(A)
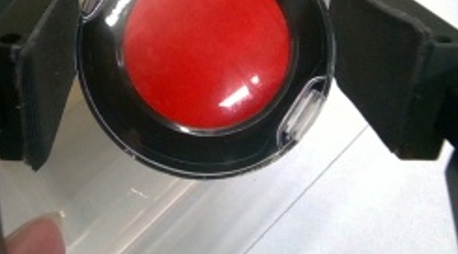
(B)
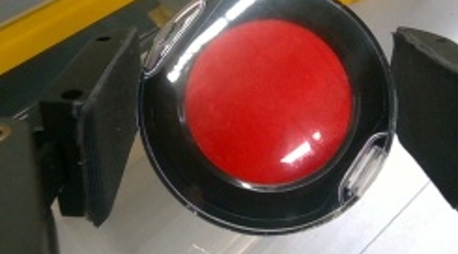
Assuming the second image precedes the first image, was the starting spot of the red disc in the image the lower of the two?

Yes

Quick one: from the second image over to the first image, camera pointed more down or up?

Down

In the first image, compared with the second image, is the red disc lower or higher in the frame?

Higher

